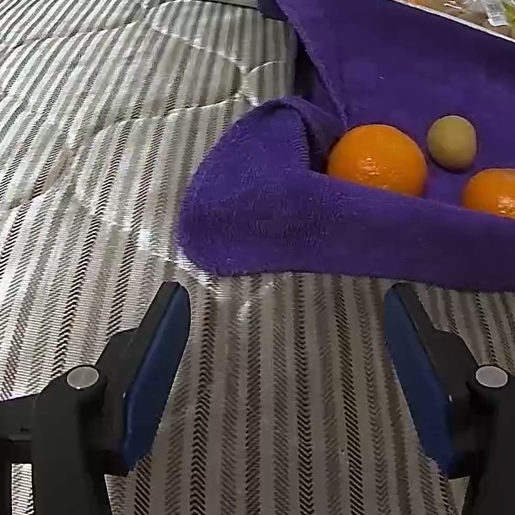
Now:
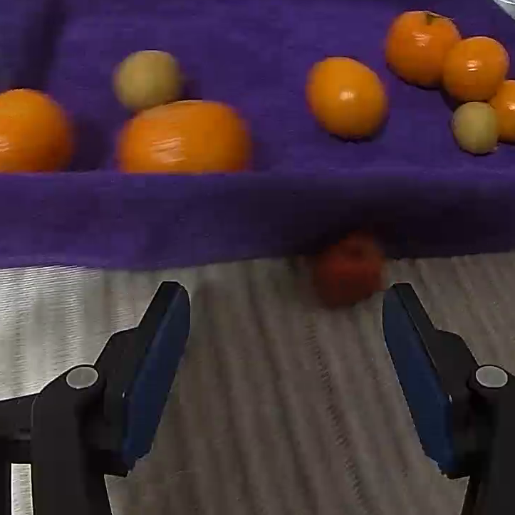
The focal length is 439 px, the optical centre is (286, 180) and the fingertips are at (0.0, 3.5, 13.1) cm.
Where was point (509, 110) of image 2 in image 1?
out of view
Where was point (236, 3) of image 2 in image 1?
[470, 80]
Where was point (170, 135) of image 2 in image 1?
[510, 191]
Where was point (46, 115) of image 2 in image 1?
[413, 153]
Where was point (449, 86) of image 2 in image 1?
out of view
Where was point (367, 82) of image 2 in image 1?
out of view
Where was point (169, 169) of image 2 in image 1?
[512, 216]
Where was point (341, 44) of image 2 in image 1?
out of view
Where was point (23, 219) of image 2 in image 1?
[392, 237]
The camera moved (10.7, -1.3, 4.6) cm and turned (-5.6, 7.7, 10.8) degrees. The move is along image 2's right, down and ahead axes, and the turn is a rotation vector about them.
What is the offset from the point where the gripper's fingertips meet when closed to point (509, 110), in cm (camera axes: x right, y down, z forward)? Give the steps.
Same point in image 1: out of view, so can't triangulate
Depth by eye ≈ 20.2 cm
Right of the camera ≈ 11.5 cm
Down from the camera ≈ -3.6 cm
From the fingertips = (right, down, depth) − fingertips = (11.5, -3.6, 20.2) − (0.0, 3.5, 13.1) = (11.5, -7.1, 7.1) cm
Between the fingers? no
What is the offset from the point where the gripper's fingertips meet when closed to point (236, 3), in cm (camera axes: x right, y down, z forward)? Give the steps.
Same point in image 1: (470, 80)
Lens distortion: too large to triangulate
Depth by eye ≈ 25.8 cm
Right of the camera ≈ -3.1 cm
Down from the camera ≈ -11.1 cm
From the fingertips = (right, down, depth) − fingertips = (-3.1, -11.1, 25.8) − (0.0, 3.5, 13.1) = (-3.1, -14.6, 12.7) cm
Between the fingers? no
